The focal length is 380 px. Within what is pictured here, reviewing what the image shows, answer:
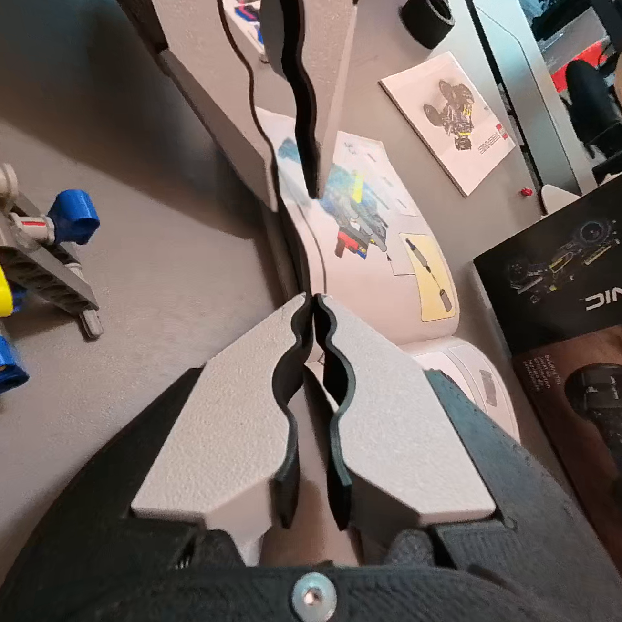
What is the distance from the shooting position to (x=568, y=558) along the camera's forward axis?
0.182 feet

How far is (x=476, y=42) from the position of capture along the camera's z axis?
423mm

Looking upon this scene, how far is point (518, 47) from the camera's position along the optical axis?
1.662ft

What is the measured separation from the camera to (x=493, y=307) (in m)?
0.250

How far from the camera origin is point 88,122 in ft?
0.502

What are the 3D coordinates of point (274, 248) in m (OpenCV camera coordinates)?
(-0.016, -0.028, 0.178)

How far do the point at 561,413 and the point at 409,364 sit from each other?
186 millimetres

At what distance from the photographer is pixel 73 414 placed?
4.50 inches

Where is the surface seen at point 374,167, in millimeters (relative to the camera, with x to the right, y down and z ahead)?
(38, -84, 234)

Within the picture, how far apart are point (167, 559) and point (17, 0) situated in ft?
0.681

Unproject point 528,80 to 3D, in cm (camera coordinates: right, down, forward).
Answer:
(26.5, -27.8, 48.1)

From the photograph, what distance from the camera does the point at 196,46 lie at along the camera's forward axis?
0.123 metres

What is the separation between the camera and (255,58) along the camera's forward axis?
0.220m

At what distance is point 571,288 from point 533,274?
0.86 inches

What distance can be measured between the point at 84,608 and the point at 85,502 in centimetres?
1.7

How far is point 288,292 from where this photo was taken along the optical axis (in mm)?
171
